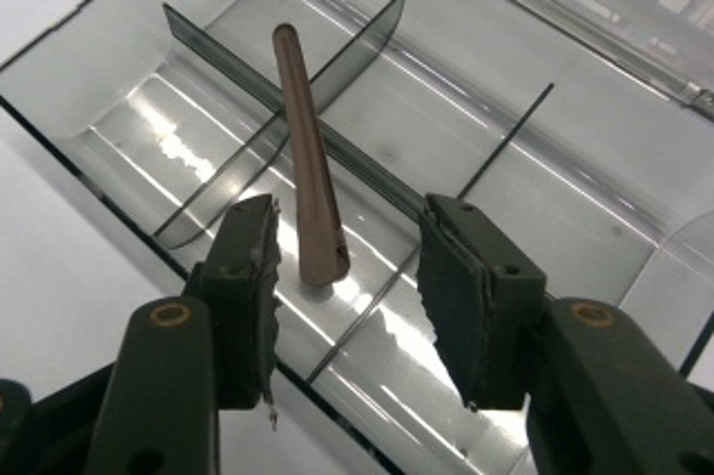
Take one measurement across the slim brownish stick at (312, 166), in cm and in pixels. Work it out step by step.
Physical span ≈ 6.9 cm
Edges: (298, 37), (326, 285)
Span in the image = √((326 − 298)² + (285 − 37)²) = 250 px
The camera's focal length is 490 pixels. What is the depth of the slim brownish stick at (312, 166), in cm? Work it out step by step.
Distance from the camera = focal length × physical span ÷ span in the image = 490 × 6.9 ÷ 250 = 13.5 cm
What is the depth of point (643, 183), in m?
0.17
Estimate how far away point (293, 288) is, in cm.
15.8
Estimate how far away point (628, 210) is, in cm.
16.7
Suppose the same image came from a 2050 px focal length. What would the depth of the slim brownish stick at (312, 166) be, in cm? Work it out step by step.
Distance from the camera = focal length × physical span ÷ span in the image = 2050 × 6.9 ÷ 250 = 56.6 cm
